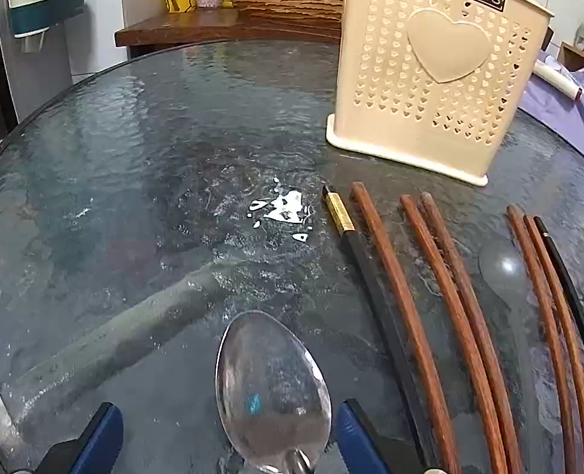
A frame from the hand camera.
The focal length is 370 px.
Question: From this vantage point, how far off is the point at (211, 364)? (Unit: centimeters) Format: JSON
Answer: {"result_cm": 13.0}

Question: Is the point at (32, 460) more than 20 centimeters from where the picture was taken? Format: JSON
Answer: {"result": false}

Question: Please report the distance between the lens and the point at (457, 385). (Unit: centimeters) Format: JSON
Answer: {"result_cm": 13.7}

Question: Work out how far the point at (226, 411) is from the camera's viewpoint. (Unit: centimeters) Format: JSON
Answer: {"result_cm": 10.8}

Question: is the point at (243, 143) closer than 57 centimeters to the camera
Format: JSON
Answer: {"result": true}

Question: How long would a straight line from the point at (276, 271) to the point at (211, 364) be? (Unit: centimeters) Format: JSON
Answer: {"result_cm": 5.6}

